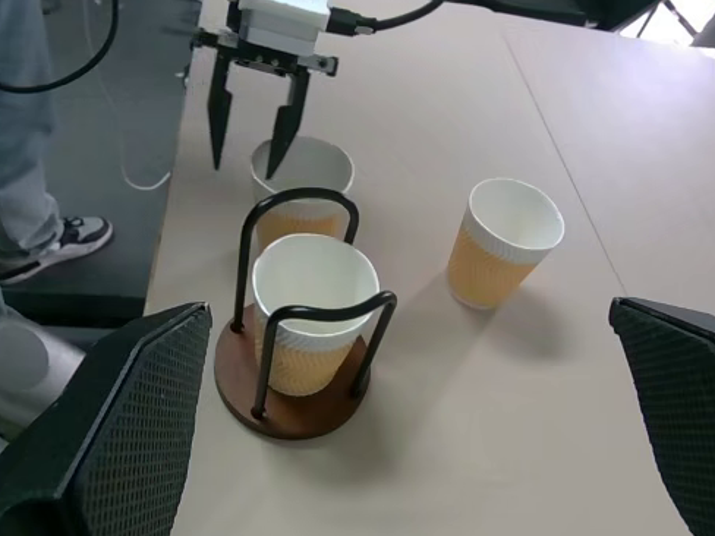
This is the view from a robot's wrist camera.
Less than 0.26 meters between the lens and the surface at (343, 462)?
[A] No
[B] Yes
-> A
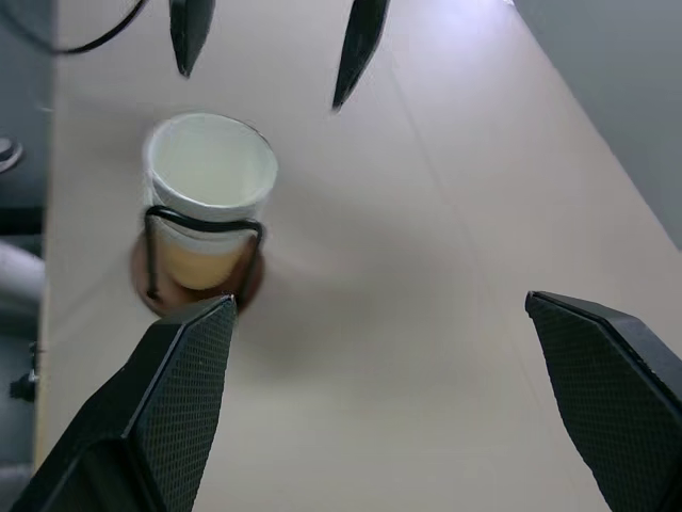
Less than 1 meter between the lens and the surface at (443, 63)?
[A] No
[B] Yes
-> B
